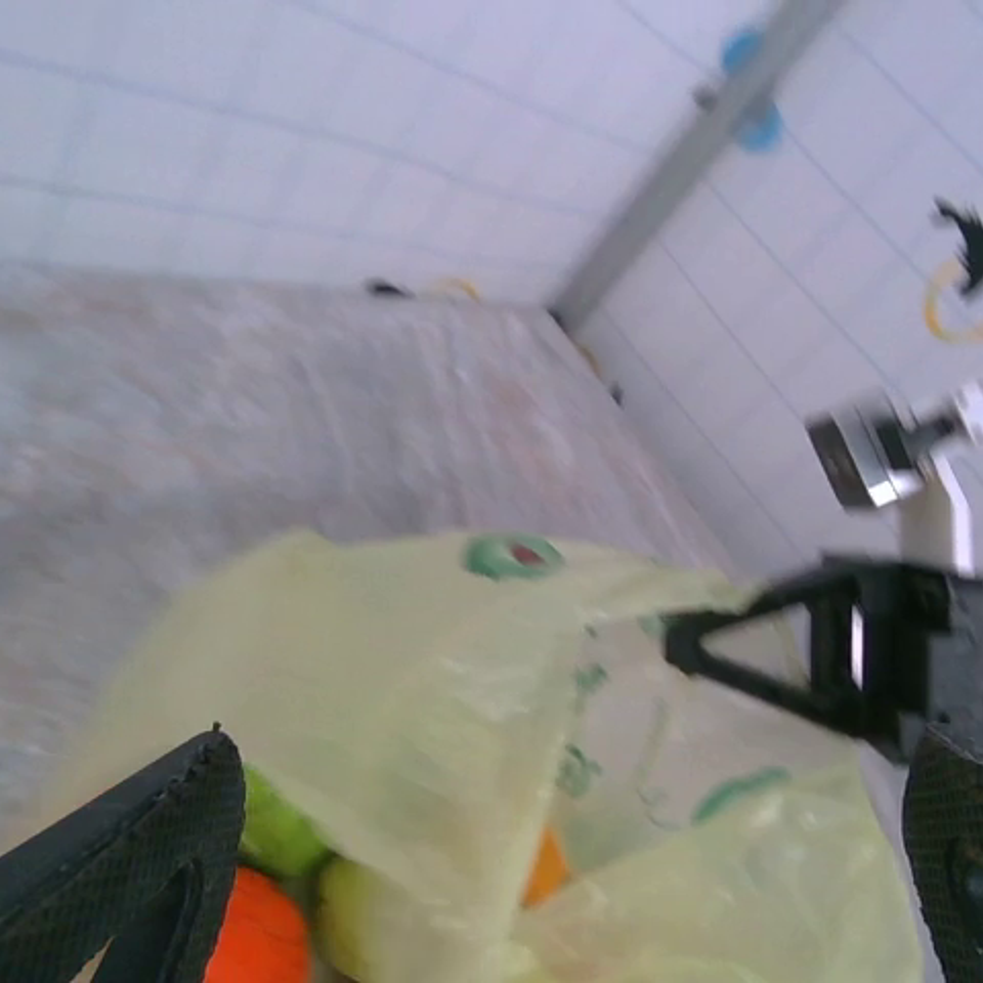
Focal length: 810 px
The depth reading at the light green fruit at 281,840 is 30.7 centimeters.
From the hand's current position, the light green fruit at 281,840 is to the left.
